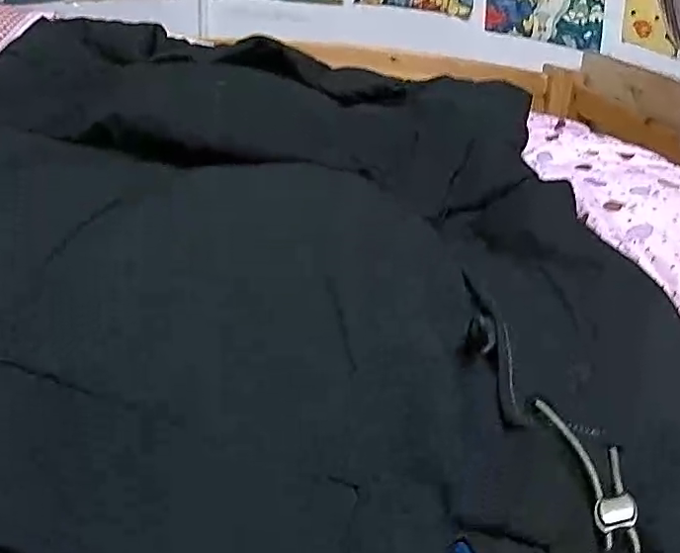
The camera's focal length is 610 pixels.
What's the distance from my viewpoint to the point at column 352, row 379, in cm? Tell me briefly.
16.4 cm, roughly.

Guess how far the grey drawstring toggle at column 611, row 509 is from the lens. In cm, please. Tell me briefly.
Depth: 13.9 cm.

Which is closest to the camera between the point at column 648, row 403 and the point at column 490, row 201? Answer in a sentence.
It looks like the point at column 648, row 403 is nearer.

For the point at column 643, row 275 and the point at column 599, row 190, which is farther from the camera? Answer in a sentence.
It would be the point at column 599, row 190.

